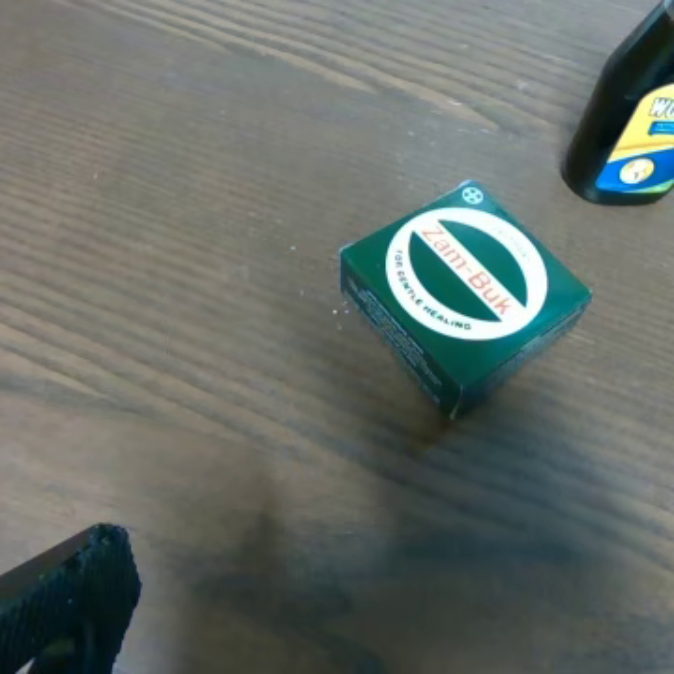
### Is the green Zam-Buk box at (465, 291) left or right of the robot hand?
right

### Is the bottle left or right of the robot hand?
right

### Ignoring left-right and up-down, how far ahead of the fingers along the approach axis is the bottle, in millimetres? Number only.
168

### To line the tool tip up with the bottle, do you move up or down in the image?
up

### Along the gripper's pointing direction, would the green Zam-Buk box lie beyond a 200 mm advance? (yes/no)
No

